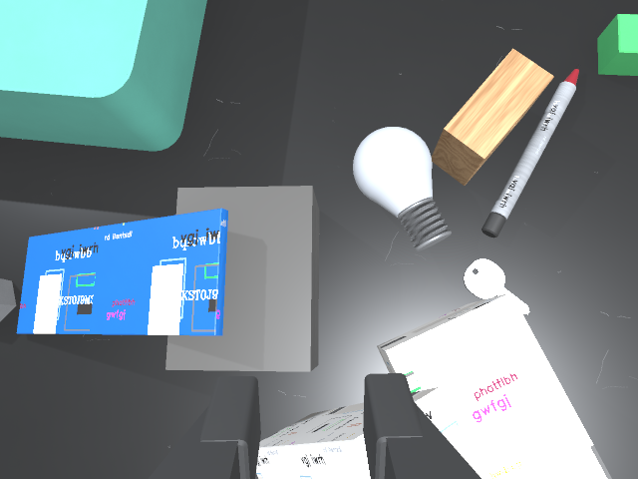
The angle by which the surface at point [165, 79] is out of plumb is 0°.
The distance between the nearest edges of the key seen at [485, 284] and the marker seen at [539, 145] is 15 millimeters.
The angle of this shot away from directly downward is 12°.
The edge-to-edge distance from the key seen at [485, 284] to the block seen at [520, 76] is 53 millimeters.
